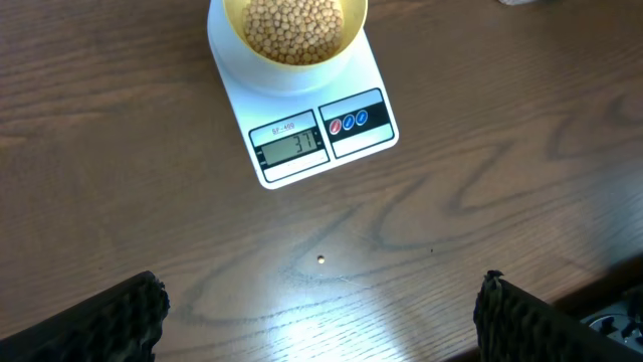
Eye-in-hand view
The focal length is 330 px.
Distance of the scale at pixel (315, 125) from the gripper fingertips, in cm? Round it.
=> 25 centimetres
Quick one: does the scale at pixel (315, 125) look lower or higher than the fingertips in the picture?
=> higher
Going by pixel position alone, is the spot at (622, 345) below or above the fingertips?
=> below
